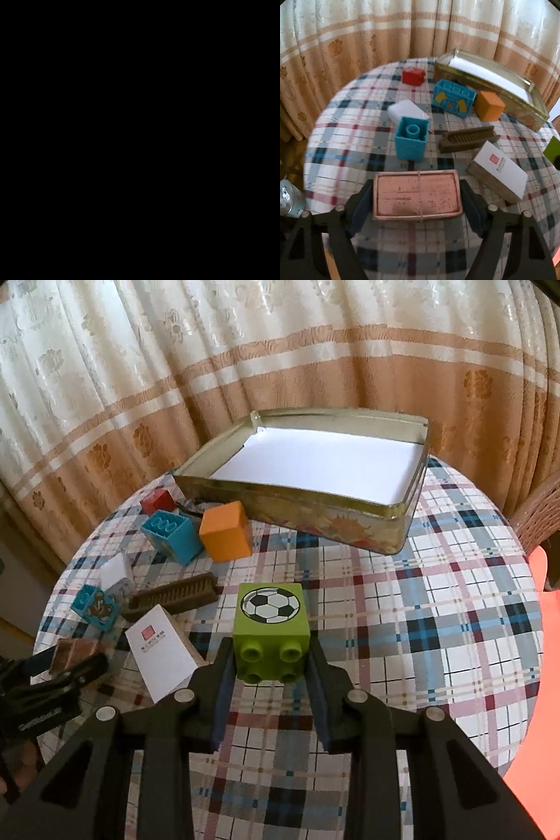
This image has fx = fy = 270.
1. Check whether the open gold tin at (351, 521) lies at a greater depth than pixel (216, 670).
Yes.
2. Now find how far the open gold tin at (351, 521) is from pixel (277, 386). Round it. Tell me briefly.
36 cm or so.
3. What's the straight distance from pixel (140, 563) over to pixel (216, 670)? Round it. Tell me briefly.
Just about 25 cm.
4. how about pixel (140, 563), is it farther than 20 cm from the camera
Yes.
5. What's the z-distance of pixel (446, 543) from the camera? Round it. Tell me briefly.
Maybe 20 cm.
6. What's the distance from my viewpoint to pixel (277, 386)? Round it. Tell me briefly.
About 41 cm.
